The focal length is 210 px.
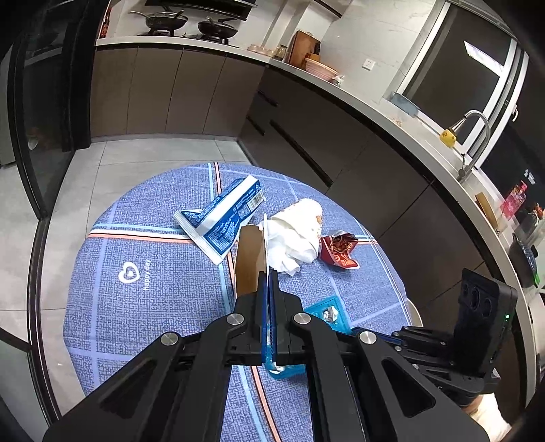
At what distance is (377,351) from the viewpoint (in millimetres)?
57

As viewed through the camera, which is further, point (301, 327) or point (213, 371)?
point (301, 327)

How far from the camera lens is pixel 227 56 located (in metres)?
1.06

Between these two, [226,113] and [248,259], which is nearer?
[248,259]

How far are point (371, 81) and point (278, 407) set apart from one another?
177.7 centimetres

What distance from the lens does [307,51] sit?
1322 mm

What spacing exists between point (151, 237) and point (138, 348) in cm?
14.2

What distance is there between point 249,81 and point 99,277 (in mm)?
1621

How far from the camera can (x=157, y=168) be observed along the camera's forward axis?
1.16 meters

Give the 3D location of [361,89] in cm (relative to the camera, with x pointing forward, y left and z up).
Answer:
(121.0, -70.9, 105.4)

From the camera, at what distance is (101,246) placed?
201mm

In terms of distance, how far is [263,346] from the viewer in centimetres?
6.9

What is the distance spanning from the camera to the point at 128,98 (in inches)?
38.95

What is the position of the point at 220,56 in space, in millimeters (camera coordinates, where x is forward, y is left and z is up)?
(1045, 325, 1187)

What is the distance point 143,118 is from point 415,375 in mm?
1701

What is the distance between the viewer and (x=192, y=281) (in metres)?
0.23

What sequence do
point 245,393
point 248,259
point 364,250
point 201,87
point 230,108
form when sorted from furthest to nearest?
point 230,108 → point 201,87 → point 364,250 → point 245,393 → point 248,259

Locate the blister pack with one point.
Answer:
[325,315]

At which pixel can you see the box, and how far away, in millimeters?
[251,260], 141 millimeters
